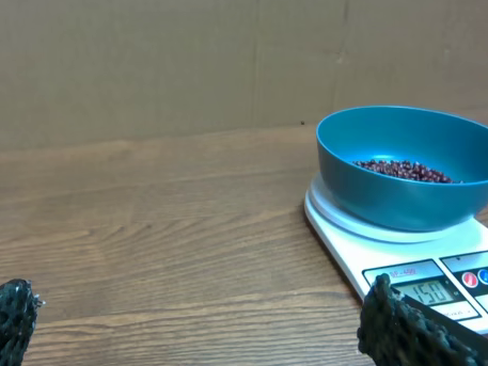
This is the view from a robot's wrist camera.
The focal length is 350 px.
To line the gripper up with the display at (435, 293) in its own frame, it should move 7.3 inches to the right and 5.2 inches down.
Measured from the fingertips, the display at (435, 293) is 10.4 inches away.
